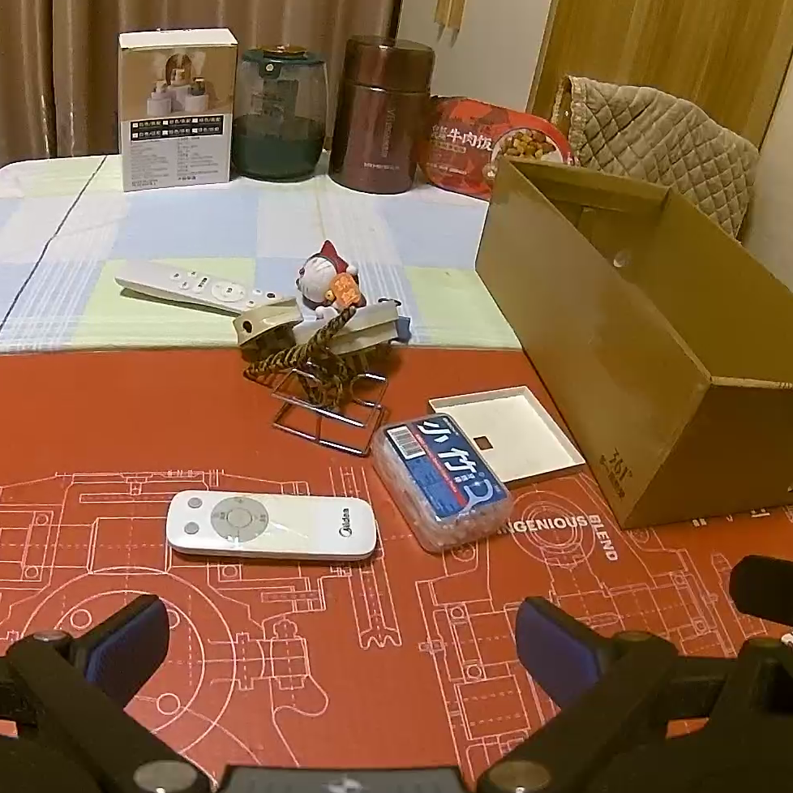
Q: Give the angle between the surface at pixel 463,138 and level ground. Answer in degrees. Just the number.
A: 75
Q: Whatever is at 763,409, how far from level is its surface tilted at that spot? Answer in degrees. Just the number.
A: 90
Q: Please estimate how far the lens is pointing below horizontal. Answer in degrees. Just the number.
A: 40
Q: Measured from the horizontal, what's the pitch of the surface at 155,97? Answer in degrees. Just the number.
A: 90
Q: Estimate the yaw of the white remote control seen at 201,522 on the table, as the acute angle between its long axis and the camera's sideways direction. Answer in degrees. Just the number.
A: 6
